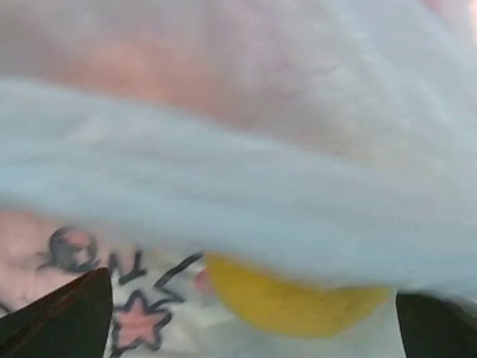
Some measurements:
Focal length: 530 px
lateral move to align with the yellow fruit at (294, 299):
Right 13 mm.
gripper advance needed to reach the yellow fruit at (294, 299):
6 mm.
